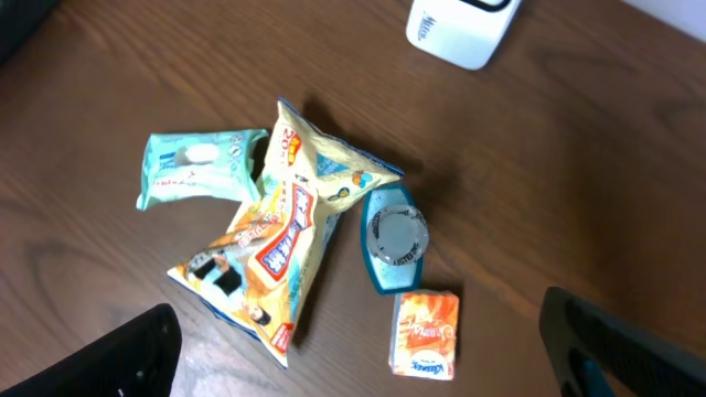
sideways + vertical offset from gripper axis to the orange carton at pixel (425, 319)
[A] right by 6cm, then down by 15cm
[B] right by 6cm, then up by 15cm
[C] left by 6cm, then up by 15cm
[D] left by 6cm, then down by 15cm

[A] right by 6cm, then down by 15cm

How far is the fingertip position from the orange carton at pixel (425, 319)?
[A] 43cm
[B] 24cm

[B] 24cm

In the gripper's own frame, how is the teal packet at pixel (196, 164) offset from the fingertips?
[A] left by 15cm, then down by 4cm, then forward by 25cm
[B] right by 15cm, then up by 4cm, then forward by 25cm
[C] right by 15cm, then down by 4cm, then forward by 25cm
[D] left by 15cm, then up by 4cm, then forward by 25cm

[A] left by 15cm, then down by 4cm, then forward by 25cm

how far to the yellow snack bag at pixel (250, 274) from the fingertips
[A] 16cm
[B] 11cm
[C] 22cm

[C] 22cm

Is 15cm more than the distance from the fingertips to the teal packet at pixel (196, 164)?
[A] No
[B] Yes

[A] No

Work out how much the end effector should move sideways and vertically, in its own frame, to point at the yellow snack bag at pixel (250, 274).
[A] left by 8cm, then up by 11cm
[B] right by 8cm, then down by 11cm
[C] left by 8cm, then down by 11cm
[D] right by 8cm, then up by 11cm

[C] left by 8cm, then down by 11cm

